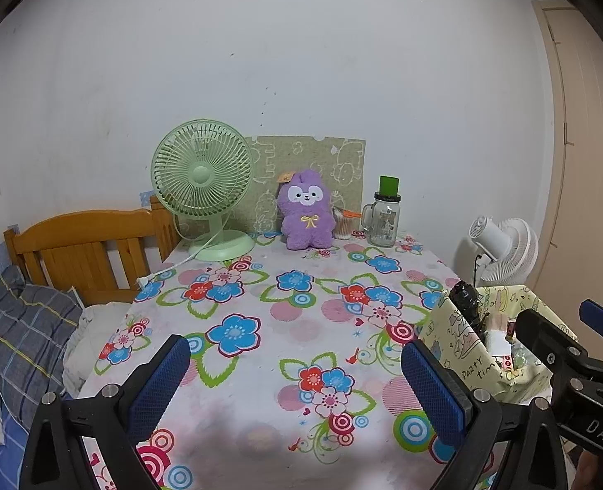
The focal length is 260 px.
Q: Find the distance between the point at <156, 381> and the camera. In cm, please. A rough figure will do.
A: I'd say 7 cm.
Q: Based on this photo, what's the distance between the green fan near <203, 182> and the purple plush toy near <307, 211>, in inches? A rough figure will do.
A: Approximately 11 in.
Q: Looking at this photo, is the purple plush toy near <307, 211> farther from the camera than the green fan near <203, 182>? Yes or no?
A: Yes
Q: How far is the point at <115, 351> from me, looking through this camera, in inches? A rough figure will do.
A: Estimated at 11 in.
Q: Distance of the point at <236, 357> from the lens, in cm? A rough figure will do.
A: It's 31 cm away.
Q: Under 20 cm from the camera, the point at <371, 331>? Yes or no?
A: No
